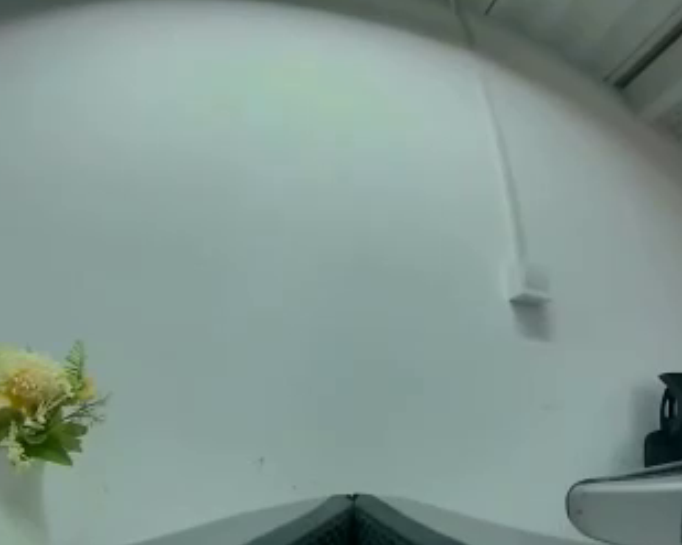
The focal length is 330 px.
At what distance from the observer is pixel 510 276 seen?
0.68 metres

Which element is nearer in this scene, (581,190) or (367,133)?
(367,133)

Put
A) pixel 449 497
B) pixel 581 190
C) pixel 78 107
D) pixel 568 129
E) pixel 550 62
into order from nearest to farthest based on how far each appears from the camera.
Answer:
pixel 449 497 → pixel 78 107 → pixel 581 190 → pixel 568 129 → pixel 550 62

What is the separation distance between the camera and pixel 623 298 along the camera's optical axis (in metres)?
0.77

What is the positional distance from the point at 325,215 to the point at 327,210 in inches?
0.46

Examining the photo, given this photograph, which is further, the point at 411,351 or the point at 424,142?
the point at 424,142

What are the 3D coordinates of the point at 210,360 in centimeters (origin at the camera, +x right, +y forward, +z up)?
(-21.1, 50.2, -13.7)

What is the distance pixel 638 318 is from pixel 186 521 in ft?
3.92

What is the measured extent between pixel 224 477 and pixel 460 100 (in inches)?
42.64

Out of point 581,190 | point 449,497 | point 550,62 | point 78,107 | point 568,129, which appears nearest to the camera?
point 449,497

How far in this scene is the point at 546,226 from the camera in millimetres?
791

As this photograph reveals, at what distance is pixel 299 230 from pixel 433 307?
11.57 inches

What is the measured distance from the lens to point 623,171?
104.5 cm

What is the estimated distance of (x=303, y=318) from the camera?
1.842 feet

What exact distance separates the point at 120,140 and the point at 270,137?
0.32m

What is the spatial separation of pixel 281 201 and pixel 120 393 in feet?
1.45

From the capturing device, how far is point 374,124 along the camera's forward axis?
78.8cm

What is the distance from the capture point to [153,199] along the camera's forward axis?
596mm

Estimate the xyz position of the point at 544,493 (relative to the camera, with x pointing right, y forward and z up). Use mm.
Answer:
(416, 511, -432)

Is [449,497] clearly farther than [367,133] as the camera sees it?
No

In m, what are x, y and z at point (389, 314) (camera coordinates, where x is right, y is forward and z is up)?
(0.088, 0.598, -0.075)

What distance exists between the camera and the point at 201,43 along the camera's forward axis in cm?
80.8

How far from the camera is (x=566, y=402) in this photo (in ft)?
1.98
